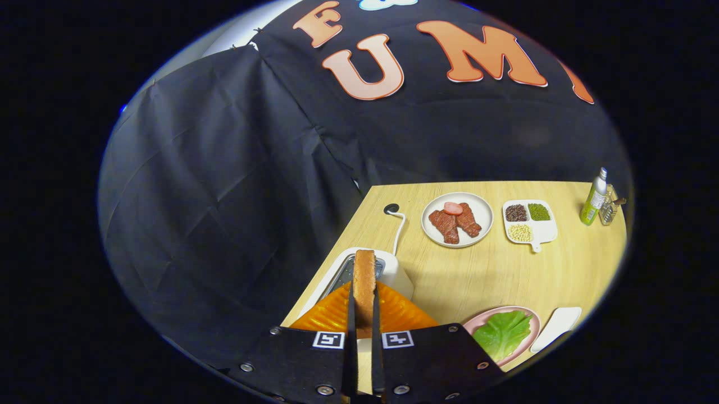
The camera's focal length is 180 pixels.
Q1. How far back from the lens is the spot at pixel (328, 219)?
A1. 98.5cm

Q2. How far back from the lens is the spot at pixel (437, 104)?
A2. 50.4cm

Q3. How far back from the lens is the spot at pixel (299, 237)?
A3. 85.9cm

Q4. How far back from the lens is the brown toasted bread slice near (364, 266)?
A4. 14.6cm

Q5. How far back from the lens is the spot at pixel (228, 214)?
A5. 57.3cm

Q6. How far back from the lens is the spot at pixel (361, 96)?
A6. 62.4cm

